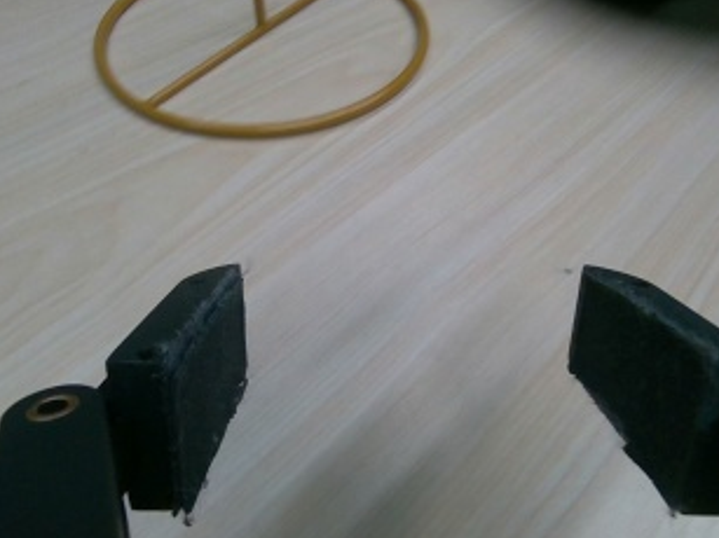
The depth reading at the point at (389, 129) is 21.5 cm.
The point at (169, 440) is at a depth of 7.0 cm.
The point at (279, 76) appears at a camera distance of 23.3 cm.
